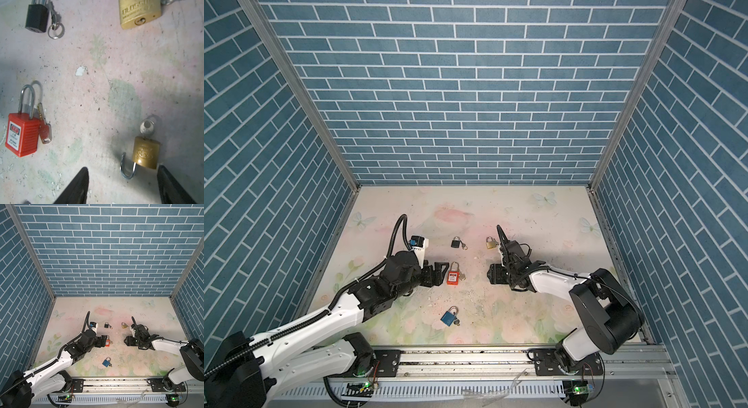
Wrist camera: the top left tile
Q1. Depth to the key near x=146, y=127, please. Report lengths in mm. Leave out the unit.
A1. 92

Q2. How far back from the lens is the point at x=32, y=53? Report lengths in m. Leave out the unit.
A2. 0.192

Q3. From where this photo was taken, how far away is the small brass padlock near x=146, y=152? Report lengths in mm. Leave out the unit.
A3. 87

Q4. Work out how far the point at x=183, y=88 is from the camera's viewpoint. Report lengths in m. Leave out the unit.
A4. 0.081

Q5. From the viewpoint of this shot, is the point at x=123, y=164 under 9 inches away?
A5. yes

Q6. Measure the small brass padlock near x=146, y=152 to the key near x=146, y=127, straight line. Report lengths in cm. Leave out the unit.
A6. 1.9

